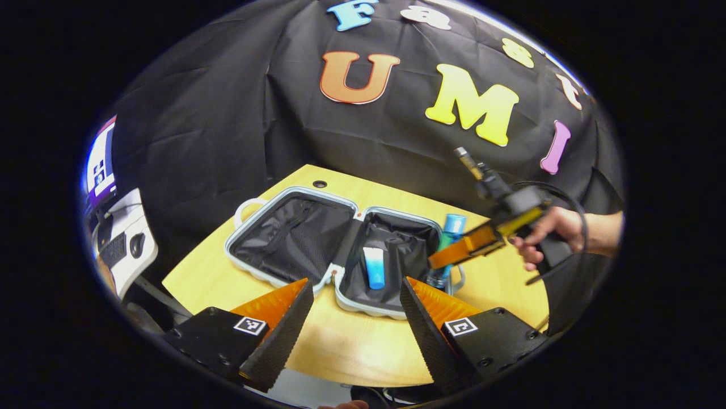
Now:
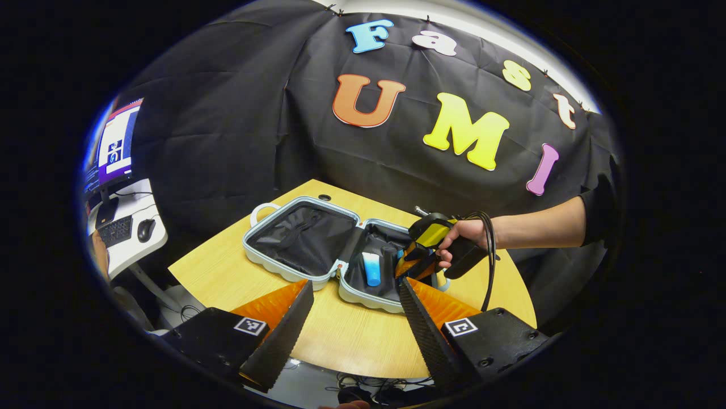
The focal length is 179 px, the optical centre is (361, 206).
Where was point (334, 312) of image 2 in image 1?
[334, 321]
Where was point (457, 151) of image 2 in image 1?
[464, 125]
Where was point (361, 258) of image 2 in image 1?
[362, 255]
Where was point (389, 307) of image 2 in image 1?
[396, 315]
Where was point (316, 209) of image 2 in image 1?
[309, 200]
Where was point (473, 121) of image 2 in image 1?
[479, 93]
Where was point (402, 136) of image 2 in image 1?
[402, 110]
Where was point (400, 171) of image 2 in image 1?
[402, 150]
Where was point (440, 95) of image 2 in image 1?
[440, 66]
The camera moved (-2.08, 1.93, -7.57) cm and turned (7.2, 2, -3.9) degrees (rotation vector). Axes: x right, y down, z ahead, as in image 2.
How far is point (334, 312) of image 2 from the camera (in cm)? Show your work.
Match in image 1: (334, 321)
Lens distortion: too large to triangulate
Depth ~ 29.4 cm
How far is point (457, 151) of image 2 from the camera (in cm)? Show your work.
Match in image 1: (464, 125)
Lens distortion: too large to triangulate
Depth ~ 65.1 cm
